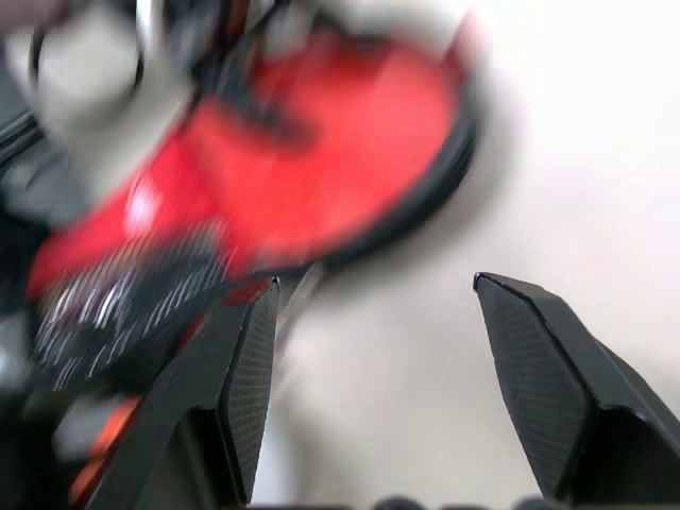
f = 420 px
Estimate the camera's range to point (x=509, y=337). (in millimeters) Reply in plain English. Looking through the camera, point (x=509, y=337) is about 86 millimeters away.
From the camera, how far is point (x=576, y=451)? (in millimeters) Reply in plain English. The camera sees point (x=576, y=451) at a depth of 63 millimeters.
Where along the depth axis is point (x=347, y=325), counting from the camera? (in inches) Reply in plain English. The camera is separated from point (x=347, y=325) by 7.9 inches.
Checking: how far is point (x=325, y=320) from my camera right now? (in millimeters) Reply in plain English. Point (x=325, y=320) has a depth from the camera of 204 millimeters.
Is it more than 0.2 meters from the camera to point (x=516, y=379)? Nope.
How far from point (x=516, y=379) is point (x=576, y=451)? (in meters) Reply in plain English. Between point (x=576, y=451) and point (x=516, y=379), the distance is 0.020 meters.
